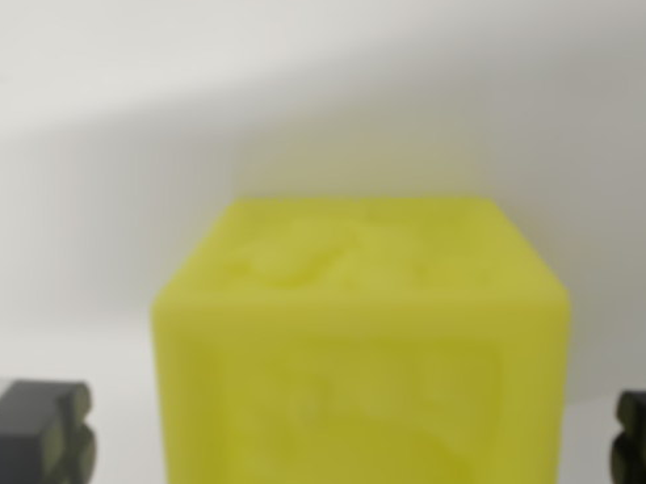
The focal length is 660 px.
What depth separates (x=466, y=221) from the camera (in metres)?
0.125

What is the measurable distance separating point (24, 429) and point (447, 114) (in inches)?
3.53

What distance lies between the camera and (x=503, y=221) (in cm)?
12.8

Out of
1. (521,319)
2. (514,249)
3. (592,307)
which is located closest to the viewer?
(521,319)

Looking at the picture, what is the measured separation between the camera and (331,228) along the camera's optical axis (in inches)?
4.74

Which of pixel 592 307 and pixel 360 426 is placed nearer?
pixel 360 426

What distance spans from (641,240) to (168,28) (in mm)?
104

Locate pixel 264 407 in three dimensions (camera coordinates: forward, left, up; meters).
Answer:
(0.092, 0.008, -0.023)

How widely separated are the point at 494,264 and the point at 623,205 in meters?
0.046

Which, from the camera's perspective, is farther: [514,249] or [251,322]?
[514,249]

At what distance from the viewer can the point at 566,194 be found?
0.437 ft

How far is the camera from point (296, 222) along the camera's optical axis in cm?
12.3

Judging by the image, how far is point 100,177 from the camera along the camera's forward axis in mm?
138

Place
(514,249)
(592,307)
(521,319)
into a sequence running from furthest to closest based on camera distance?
1. (592,307)
2. (514,249)
3. (521,319)

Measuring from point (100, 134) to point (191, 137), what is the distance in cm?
1.8

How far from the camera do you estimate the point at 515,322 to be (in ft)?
0.293

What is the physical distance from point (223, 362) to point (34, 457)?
27 mm

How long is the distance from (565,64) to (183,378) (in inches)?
3.56

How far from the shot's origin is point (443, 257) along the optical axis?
108mm

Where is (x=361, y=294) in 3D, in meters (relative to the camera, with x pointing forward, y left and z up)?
(0.094, -0.006, -0.007)

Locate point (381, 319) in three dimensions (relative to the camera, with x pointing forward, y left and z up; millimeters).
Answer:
(91, -8, -11)

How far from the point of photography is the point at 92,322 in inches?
5.84

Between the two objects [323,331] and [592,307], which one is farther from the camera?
[592,307]
